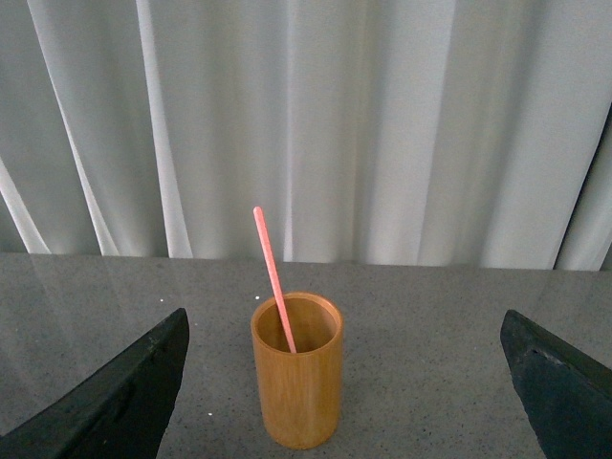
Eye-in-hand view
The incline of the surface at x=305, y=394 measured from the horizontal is 89 deg.
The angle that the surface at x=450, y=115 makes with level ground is 89 deg.
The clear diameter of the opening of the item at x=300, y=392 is 2.9 inches.
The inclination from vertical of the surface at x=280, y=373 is 0 deg.
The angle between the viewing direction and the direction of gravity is 61 deg.
